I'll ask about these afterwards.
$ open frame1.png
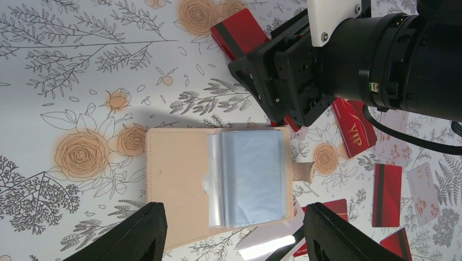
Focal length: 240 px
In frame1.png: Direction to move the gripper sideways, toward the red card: right.
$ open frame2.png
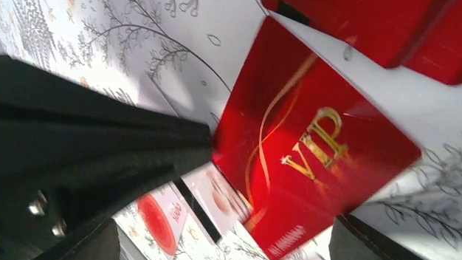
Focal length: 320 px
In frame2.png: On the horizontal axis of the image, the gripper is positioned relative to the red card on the left.
